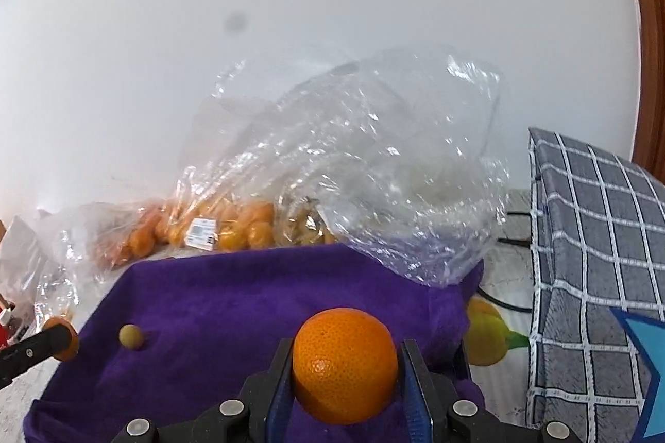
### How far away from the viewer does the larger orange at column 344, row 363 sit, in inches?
3.7 inches.

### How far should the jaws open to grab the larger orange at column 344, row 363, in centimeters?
3.5 centimeters.

